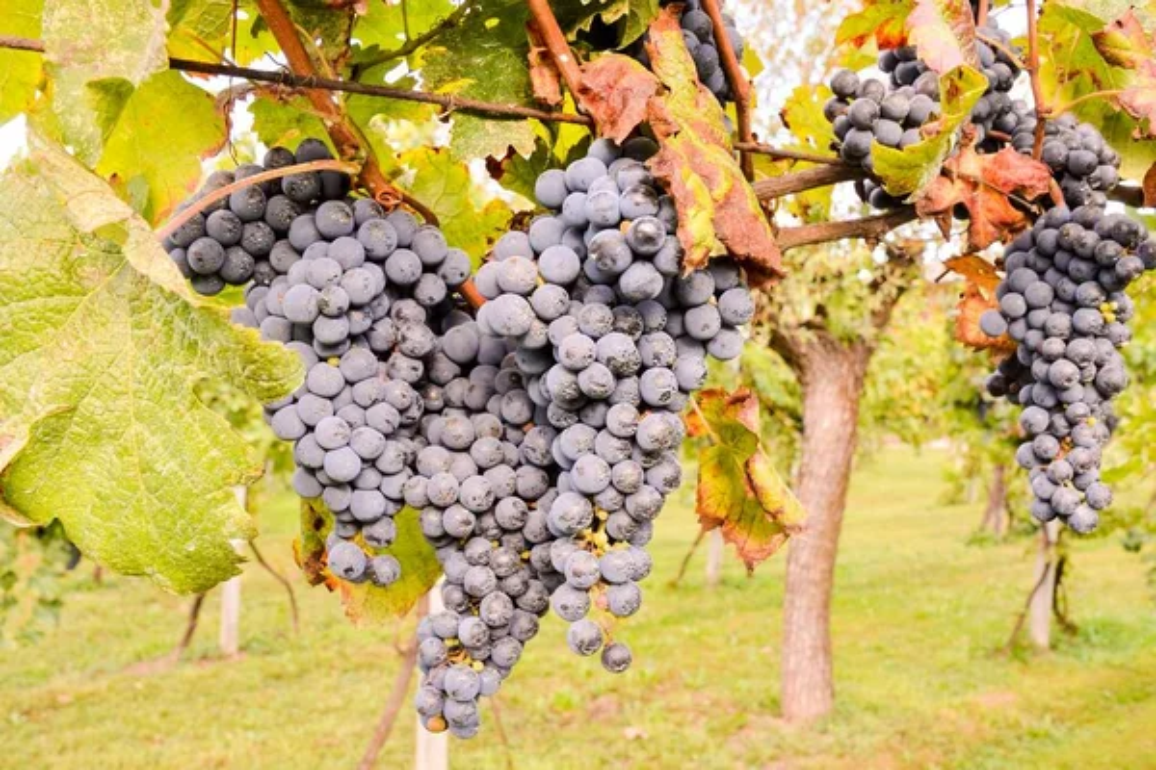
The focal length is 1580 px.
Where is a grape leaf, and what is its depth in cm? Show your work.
Pixel: (704, 164)
Edge pixels: (652, 25), (754, 283)
Size in pixels = √((754 - 652)² + (283 - 25)²) = 277 px
Real size ≈ 11.1 cm
Distance = focal length × real size / size in pixels = 1580 × 11.1 / 277 = 63.3 cm
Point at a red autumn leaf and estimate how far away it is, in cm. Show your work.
Pixel: (740, 478)
Edge pixels: (715, 389), (763, 559)
Size in pixels = √((763 - 715)² + (559 - 389)²) = 177 px
Real size ≈ 8.2 cm
Distance = focal length × real size / size in pixels = 1580 × 8.2 / 177 = 73.2 cm
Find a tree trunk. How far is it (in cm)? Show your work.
Pixel: (821, 526)
Edge pixels: (802, 718), (833, 341)
Size in pixels = √((833 - 802)² + (718 - 341)²) = 378 px
Real size ≈ 79.2 cm
Distance = focal length × real size / size in pixels = 1580 × 79.2 / 378 = 331.0 cm
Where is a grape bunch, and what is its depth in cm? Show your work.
Pixel: (561, 428)
Edge pixels: (463, 734), (648, 139)
Size in pixels = √((648 - 463)² + (734 - 139)²) = 623 px
Real size ≈ 25.0 cm
Distance = focal length × real size / size in pixels = 1580 × 25.0 / 623 = 63.4 cm
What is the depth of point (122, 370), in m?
0.617
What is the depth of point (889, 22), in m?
0.882
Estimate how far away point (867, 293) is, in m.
3.230
